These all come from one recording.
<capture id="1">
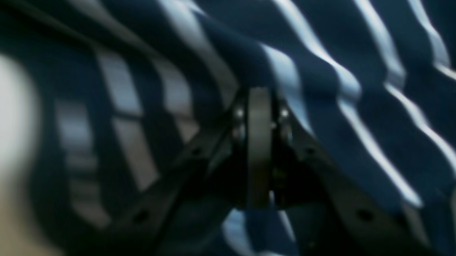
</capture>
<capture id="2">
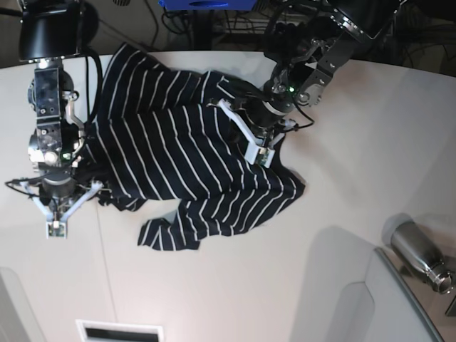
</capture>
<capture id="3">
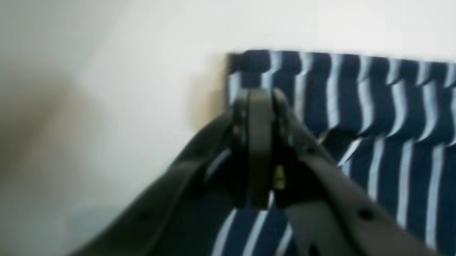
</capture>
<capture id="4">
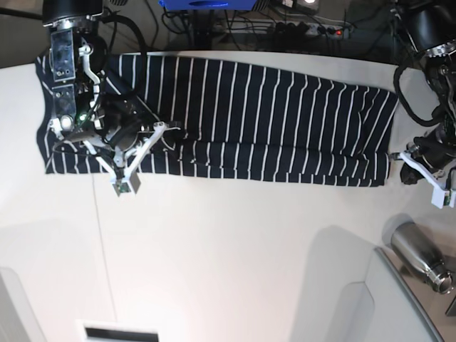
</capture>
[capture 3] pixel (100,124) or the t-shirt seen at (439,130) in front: t-shirt seen at (439,130)
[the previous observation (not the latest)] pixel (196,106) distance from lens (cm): 24.8
